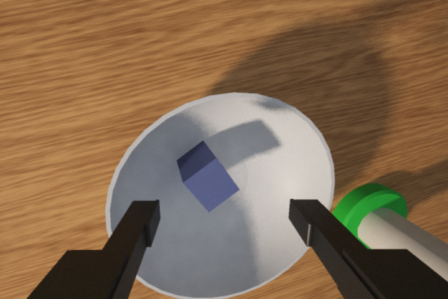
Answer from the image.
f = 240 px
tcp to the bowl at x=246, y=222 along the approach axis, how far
10.4 centimetres
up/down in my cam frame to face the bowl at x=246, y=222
down
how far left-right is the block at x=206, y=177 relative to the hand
left by 1.0 centimetres
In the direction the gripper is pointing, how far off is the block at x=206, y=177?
4.8 centimetres
